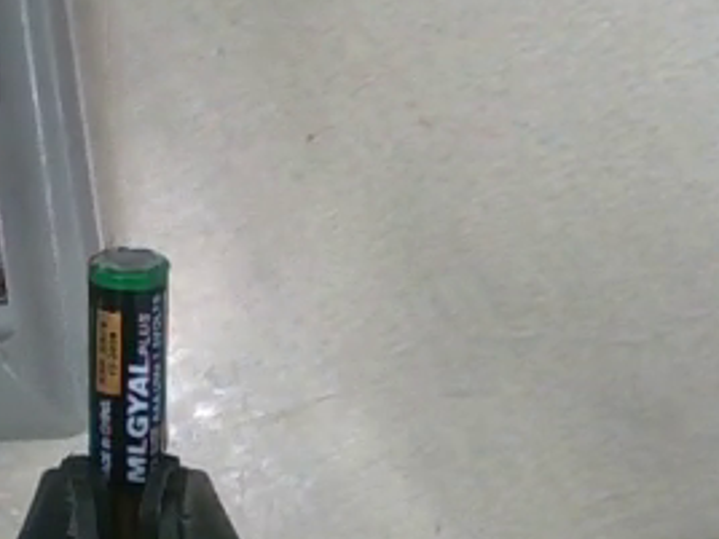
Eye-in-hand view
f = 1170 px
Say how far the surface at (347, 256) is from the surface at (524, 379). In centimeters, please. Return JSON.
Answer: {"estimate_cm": 3.9}
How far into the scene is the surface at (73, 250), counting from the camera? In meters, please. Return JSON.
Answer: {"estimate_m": 0.204}
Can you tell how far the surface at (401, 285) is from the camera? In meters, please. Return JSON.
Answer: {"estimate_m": 0.214}
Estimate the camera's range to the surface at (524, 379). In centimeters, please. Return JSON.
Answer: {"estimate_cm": 21.9}
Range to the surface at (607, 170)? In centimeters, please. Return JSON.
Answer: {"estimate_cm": 20.8}
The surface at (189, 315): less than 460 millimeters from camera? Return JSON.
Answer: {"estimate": true}
